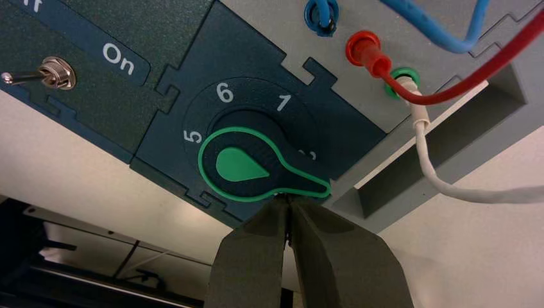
Operator: does the camera sit more than 30 centimeters from the knob at (247, 165)
Robot: No.
Operator: Estimate the camera's range to the point at (473, 106).
Robot: Roughly 13.6 centimeters.
Operator: is the point at (231, 115) further away than 10 centimeters from cam
Robot: Yes.
Operator: For this image, determine the depth of the point at (455, 113).
Robot: Roughly 14.4 centimeters.
Operator: the depth at the point at (391, 42)?
Robot: Roughly 11.0 centimeters.
Operator: I want to know how far the point at (262, 154) is from the knob at (247, 165).
Robot: Roughly 0.9 centimeters.
